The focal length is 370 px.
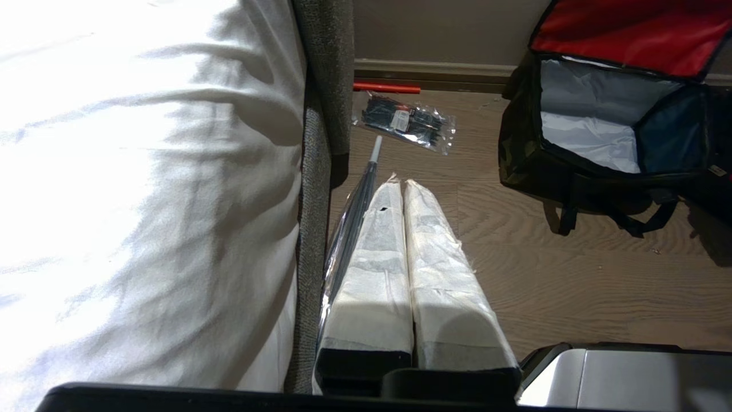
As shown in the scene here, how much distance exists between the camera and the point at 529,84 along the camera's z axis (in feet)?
2.33

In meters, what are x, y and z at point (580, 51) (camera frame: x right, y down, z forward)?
(0.407, -0.295, 0.675)

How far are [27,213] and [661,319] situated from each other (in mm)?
920

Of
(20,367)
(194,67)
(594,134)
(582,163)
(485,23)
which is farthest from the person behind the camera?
(594,134)

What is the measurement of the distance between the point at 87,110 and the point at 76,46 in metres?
0.04

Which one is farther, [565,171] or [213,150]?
[565,171]

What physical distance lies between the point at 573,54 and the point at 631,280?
455 millimetres

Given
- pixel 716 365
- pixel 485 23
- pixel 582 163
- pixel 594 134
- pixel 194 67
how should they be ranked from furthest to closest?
pixel 594 134
pixel 485 23
pixel 582 163
pixel 716 365
pixel 194 67

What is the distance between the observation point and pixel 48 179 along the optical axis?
17.4 centimetres

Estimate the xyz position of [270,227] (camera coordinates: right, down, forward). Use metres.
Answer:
(-0.077, 0.014, 0.309)

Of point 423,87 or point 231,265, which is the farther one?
point 423,87

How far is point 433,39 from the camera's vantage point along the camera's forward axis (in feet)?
2.48

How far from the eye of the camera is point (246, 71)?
260mm

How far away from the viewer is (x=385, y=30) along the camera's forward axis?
742 mm

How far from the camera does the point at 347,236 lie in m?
0.74

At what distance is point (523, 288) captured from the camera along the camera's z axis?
71.6 cm

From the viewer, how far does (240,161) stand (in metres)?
0.25

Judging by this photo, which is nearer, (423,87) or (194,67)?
(194,67)

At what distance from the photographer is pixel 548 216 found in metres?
0.77

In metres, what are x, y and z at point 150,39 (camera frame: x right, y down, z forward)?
(-0.121, -0.097, 0.209)

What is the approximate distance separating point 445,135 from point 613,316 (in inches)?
19.56

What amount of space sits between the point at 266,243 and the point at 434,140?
0.61 meters

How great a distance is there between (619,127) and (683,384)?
594 mm
